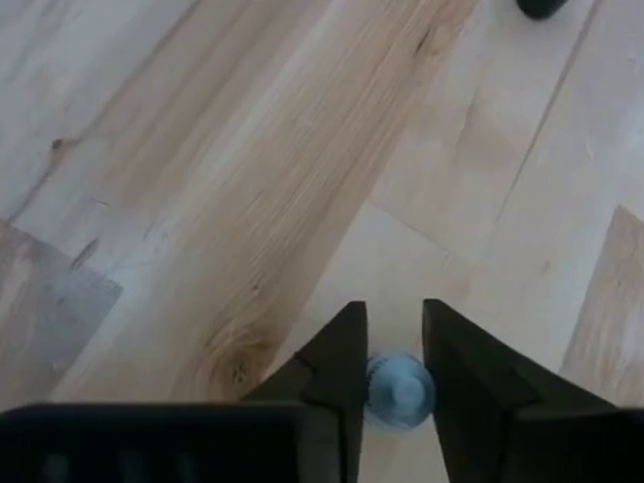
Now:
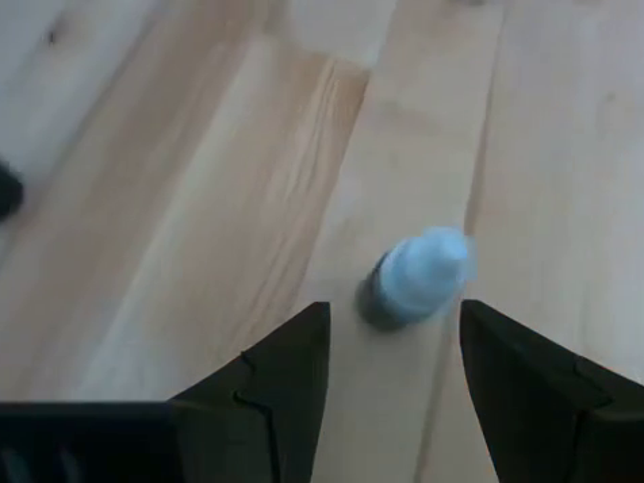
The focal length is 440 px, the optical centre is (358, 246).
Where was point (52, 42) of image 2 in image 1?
out of view
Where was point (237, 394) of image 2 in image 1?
on the gripper
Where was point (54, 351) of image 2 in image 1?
out of view
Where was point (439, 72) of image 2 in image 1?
out of view
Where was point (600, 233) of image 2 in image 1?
out of view
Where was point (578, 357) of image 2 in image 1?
on the gripper
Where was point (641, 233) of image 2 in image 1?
out of view
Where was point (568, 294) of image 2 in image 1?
out of view
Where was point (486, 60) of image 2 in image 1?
out of view
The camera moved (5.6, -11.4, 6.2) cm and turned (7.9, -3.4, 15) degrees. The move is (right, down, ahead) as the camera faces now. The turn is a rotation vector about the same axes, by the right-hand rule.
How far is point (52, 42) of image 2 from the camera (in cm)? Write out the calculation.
Match in image 1: out of view, so can't triangulate
Depth by eye ≈ 14.4 cm
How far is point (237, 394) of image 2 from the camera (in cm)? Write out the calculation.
Match in image 1: it moves with the camera, so can't triangulate
Depth by eye ≈ 6.2 cm
